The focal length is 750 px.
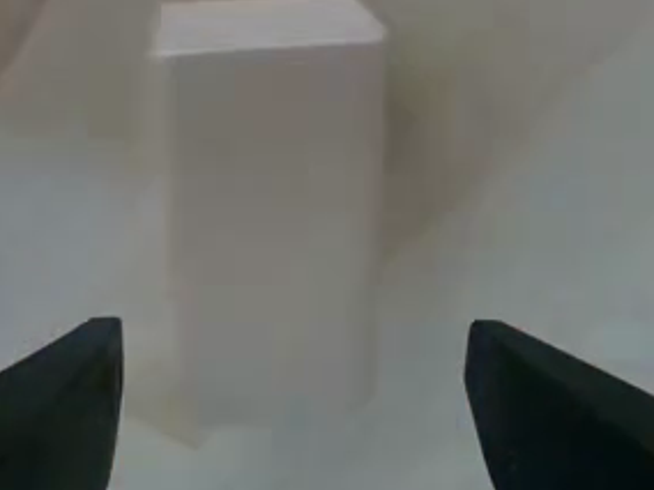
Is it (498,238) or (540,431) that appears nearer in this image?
(540,431)

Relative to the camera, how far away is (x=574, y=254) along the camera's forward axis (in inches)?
5.83

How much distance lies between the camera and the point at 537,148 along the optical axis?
135mm

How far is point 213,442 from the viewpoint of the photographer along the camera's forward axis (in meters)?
0.159

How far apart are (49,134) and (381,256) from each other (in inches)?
2.50

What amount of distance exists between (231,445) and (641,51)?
0.358ft

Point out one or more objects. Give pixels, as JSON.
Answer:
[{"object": "pale upright block", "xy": [270, 210]}]

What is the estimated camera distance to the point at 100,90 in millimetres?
117

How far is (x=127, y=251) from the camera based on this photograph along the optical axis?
0.133 meters

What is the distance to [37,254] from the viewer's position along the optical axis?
0.130 metres

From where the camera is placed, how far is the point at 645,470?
0.237 feet

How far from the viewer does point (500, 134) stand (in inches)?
5.24

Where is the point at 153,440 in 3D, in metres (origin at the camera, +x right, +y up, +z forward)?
(-0.037, -0.042, 0.156)

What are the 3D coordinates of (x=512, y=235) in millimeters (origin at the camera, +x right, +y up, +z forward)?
(34, 2, 144)

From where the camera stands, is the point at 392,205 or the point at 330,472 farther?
the point at 330,472

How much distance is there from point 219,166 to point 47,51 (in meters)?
0.037

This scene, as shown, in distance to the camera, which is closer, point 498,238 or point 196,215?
point 196,215
